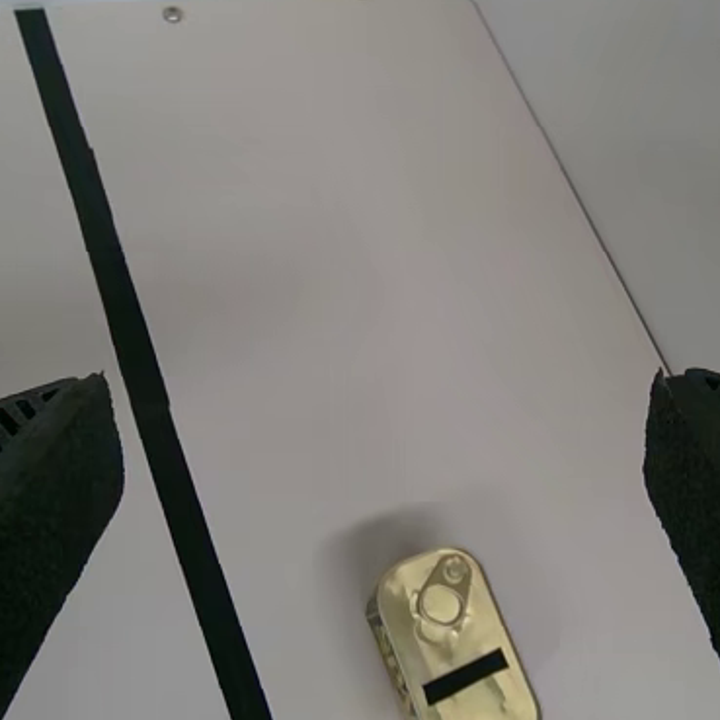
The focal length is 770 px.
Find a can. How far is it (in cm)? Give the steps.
Position in the image: (440, 629)
Edge pixels: (395, 687), (511, 641)
Size in pixels = √((511 - 395)² + (687 - 641)²) = 125 px
Real size ≈ 5.9 cm
Depth = focal length · real size / size in pixels = 770 · 5.9 / 125 = 36.3 cm
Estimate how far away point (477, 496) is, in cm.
44.2
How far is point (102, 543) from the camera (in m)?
0.386
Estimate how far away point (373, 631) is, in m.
0.388
